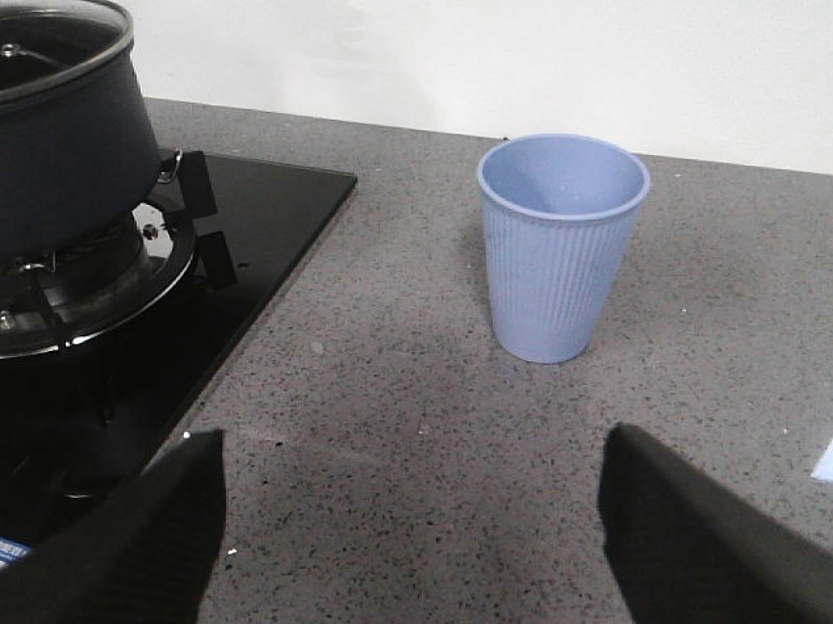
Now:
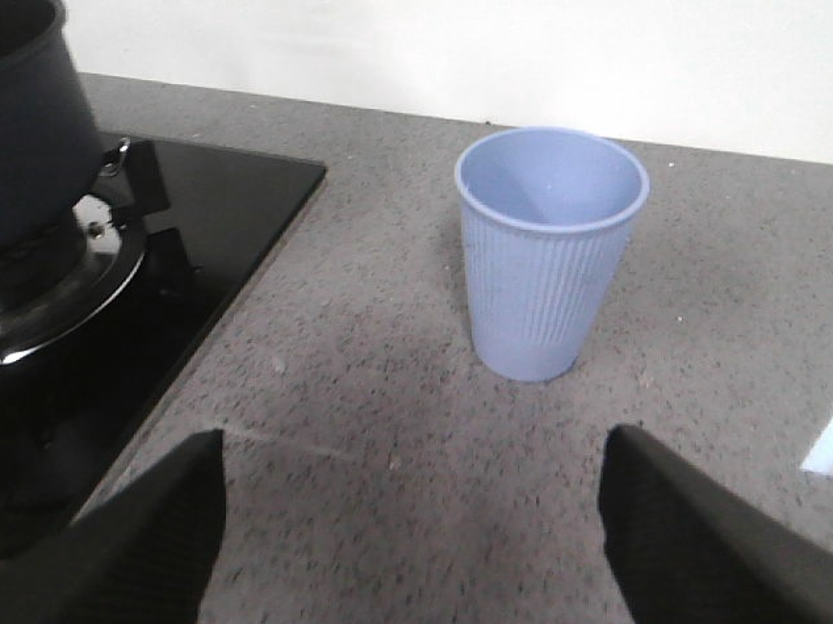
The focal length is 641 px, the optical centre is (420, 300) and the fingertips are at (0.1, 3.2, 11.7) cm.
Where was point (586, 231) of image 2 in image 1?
[594, 219]
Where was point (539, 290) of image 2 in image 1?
[552, 276]
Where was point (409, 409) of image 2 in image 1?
[436, 385]
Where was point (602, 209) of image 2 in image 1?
[609, 203]
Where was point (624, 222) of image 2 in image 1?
[629, 213]
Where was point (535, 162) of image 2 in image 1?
[549, 164]
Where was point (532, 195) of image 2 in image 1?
[546, 193]
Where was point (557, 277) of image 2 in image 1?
[569, 262]
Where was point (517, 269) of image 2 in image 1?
[532, 256]
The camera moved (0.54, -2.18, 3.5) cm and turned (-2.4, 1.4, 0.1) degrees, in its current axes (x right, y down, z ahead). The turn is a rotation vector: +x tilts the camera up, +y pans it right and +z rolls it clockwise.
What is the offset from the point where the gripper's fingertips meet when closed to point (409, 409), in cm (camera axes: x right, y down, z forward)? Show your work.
Match in image 1: (436, 385)
Lens distortion: small
Corrected for the turn = (436, 385) rotated by (2.4, -1.4, -0.1) degrees = (420, 358)
Parallax in y = 358 - 409 = -51 px
Pixels from centre = 358 - 300 = 58 px
Depth = (focal length × move down - pixels from centre × move ahead) / parallax = (641 × (-2.18) - 58 × 3.5) / (-51) = (-1397.38 - 203) / (-51) = -1600.38 / (-51) = 31.4 cm
Right of the camera = (x - centre x) × depth / focal length = (409 - 420) × 31.4 / 641 = -0.5 cm
Down from the camera = (y - centre y) × depth / focal length = (409 - 300) × 31.4 / 641 = 5.3 cm
Offset = (right, down, depth) - fingertips = (-0.5, 5.3, 31.4) - (0.1, 3.2, 11.7) = (-0.6, 2.1, 19.7) cm
Between the fingers? no
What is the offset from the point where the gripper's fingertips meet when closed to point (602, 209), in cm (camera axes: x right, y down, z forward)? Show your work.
Match in image 1: (609, 203)
Lens distortion: small
Corrected for the turn = (609, 203) rotated by (2.4, -1.4, -0.1) degrees = (593, 176)
Parallax in y = 176 - 209 = -33 px
Pixels from centre = 176 - 300 = -124 px
Depth = (focal length × move down - pixels from centre × move ahead) / parallax = (641 × (-2.18) - (-124) × 3.5) / (-33) = (-1397.38 - (-434)) / (-33) = -963.38 / (-33) = 29.2 cm
Right of the camera = (x - centre x) × depth / focal length = (602 - 420) × 29.2 / 641 = 8.3 cm
Down from the camera = (y - centre y) × depth / focal length = (209 - 300) × 29.2 / 641 = -4.1 cm
Offset = (right, down, depth) - fingertips = (8.3, -4.1, 29.2) - (0.1, 3.2, 11.7) = (8.2, -7.3, 17.5) cm
Between the fingers? no
